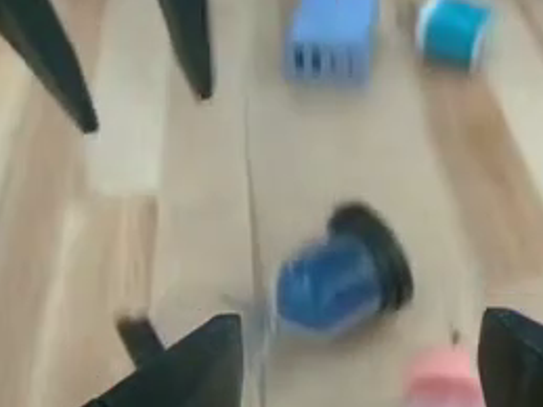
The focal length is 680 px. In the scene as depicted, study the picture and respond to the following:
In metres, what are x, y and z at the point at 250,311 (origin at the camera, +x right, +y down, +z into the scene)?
(-0.008, 0.044, 0.278)

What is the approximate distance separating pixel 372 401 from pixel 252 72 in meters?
0.21

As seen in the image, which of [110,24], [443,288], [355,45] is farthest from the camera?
[110,24]

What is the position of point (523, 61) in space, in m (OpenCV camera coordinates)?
(0.141, -0.079, 0.374)

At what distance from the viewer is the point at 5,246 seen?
0.32 meters

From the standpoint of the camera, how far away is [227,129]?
14.10 inches

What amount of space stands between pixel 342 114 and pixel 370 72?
0.126 ft

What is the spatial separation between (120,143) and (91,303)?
0.10m

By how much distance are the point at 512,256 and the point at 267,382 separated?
0.12m

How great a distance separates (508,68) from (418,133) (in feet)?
0.25

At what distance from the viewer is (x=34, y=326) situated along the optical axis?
284 millimetres

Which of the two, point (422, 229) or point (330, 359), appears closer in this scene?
point (330, 359)

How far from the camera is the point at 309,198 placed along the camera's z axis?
0.32 meters

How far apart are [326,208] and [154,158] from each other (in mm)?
95

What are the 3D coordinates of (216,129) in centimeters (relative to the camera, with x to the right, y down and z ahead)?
(-2.8, -3.9, 35.9)

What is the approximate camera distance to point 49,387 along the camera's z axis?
0.26 metres

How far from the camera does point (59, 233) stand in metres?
0.32

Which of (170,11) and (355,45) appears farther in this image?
(355,45)

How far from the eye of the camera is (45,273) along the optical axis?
0.30 meters

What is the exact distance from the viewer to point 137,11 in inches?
17.58

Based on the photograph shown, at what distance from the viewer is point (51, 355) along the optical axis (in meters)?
0.27

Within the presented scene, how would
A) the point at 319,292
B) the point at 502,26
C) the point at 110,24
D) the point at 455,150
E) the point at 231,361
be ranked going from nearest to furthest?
the point at 231,361, the point at 319,292, the point at 455,150, the point at 502,26, the point at 110,24
